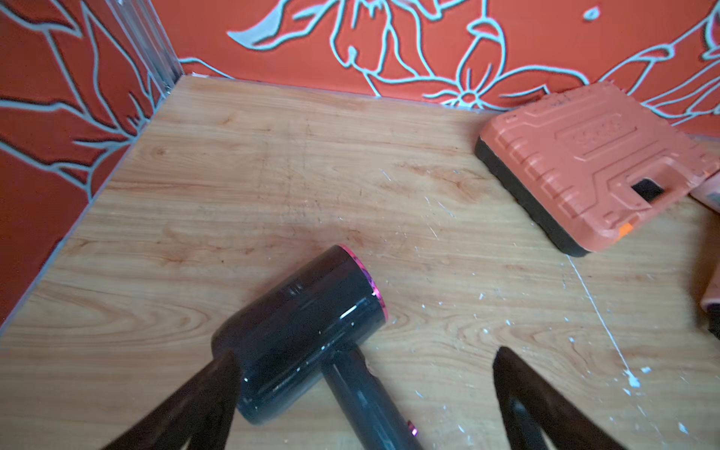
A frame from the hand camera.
Measured from the fingertips, the handle at (381, 427) is 10.0 centimetres away.
